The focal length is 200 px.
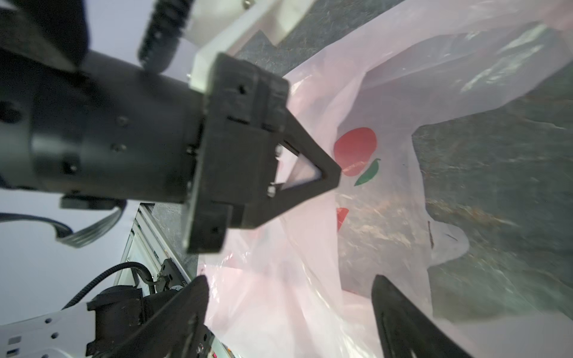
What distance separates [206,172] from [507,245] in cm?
23.4

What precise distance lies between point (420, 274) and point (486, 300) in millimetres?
46

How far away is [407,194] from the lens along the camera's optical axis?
210 millimetres

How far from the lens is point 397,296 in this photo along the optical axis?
0.247 feet

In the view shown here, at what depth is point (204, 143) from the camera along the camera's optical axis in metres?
0.067

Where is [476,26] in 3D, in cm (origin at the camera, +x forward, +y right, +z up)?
(20.0, 18.6, 13.6)

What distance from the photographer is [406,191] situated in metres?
0.211

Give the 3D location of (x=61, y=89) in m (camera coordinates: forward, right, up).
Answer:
(0.066, -0.075, 0.025)

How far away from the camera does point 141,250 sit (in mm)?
509

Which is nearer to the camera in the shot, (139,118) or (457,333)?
(139,118)

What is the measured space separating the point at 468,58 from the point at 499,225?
15.1 centimetres

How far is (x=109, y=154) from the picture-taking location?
0.072 metres

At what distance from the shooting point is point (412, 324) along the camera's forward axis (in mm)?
64

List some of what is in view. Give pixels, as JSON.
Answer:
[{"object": "bag", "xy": [387, 92]}]

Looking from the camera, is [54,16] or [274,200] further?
[274,200]

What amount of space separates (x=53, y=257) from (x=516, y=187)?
32.28 inches

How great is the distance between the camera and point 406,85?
0.747 ft

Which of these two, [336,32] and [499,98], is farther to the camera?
[336,32]
